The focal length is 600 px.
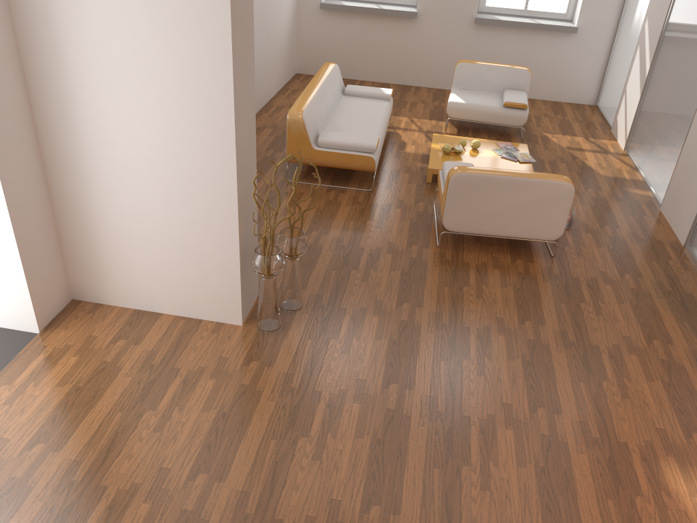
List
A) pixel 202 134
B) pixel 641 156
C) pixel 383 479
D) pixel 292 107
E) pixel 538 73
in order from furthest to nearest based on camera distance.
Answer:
pixel 538 73 > pixel 641 156 > pixel 292 107 > pixel 202 134 > pixel 383 479

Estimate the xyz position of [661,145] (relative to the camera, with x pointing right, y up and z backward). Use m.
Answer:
(3.01, 1.12, -5.80)

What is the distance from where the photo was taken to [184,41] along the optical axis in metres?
2.88

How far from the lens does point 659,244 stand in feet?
16.3

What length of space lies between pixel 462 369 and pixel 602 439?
0.81 m

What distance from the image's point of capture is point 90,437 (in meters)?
2.91

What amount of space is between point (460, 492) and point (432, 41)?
694cm

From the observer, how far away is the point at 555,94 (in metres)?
8.43

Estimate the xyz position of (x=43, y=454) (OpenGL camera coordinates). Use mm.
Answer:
(-1420, -897, -2807)

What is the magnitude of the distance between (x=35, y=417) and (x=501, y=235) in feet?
10.8

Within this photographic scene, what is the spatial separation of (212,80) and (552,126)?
5.60 meters

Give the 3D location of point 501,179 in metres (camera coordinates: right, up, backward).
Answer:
(1.10, 0.59, -4.33)

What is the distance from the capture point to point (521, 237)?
15.0 ft

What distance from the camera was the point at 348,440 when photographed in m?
2.99

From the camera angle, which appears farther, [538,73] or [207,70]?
[538,73]

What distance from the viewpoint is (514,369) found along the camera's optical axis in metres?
3.53

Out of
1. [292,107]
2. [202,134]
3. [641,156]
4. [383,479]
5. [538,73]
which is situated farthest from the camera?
[538,73]

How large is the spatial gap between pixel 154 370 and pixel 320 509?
4.15 feet

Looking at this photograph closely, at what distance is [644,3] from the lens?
6.95 m

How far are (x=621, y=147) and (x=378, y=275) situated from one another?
4.21 meters

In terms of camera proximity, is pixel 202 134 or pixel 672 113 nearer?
pixel 202 134

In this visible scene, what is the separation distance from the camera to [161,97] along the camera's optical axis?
3045 millimetres
